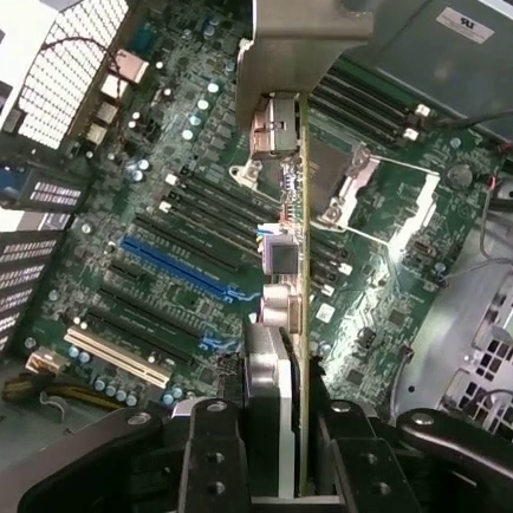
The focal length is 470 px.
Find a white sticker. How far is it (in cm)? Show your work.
Location: (463, 23)
Edges: (440, 13), (488, 38)
Size in the image = √((488 - 440)² + (38 - 13)²) = 54 px
True size ≈ 3.1 cm
Distance from the camera = focal length × true size / size in the image = 470 × 3.1 / 54 = 27.0 cm
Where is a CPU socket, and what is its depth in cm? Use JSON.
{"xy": [335, 187], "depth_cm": 36.8}
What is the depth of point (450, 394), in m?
0.395
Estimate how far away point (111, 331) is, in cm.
36.6
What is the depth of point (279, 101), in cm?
12.5
